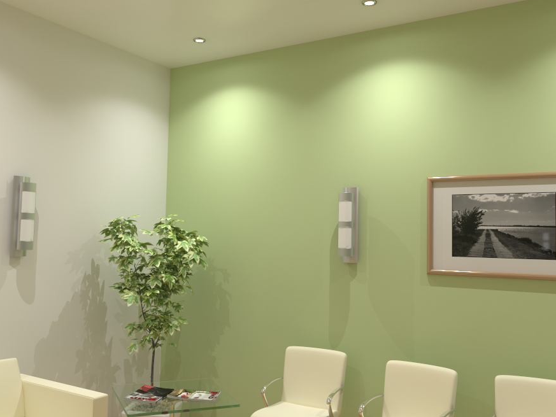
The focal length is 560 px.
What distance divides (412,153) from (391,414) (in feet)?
6.03

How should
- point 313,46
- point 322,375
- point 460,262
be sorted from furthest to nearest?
point 313,46
point 322,375
point 460,262

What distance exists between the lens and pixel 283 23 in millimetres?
4305

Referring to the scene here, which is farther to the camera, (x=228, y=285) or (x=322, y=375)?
(x=228, y=285)

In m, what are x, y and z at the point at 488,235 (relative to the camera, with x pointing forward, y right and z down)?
(3.87, 1.42, 0.19)

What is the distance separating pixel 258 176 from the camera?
192 inches

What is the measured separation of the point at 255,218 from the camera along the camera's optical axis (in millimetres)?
4854

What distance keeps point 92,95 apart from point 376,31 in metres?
2.36

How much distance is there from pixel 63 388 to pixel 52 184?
1576 mm

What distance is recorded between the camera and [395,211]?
166 inches

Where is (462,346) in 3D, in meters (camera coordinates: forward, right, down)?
(3.92, 1.26, 0.94)

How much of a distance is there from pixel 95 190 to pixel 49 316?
1077 mm

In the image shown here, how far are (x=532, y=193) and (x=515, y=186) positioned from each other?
0.11 metres

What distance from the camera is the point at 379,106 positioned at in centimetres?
434

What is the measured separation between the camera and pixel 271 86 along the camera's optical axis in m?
4.85

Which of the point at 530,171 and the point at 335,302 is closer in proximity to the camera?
the point at 530,171

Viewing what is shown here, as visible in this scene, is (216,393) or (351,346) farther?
(351,346)

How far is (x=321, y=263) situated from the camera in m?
4.51

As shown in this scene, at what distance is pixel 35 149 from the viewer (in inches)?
165

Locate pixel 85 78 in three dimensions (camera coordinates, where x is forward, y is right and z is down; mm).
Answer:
(4587, -1584, -1067)

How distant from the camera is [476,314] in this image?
3.88m

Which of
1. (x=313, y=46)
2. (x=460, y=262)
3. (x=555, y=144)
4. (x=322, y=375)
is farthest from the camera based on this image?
(x=313, y=46)

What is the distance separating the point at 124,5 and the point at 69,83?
86 cm
